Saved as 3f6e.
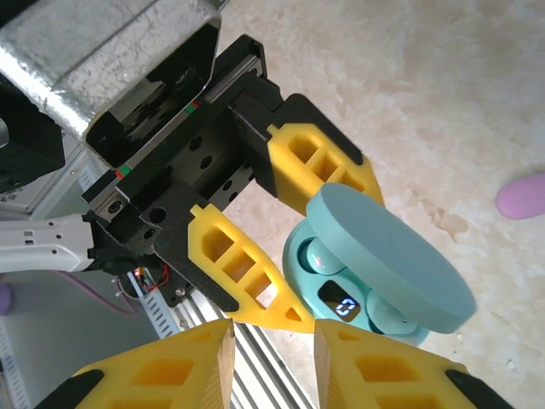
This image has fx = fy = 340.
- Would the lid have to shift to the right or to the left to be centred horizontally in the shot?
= left
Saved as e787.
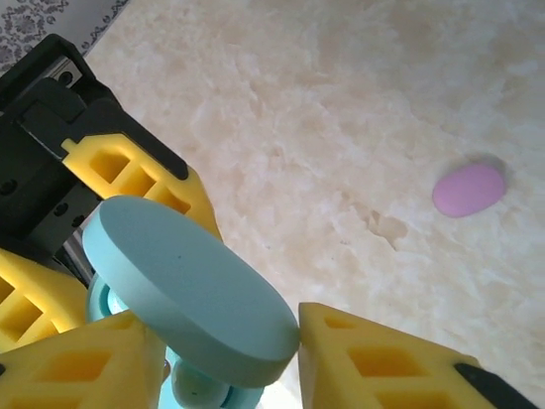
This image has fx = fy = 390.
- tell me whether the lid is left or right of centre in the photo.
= left
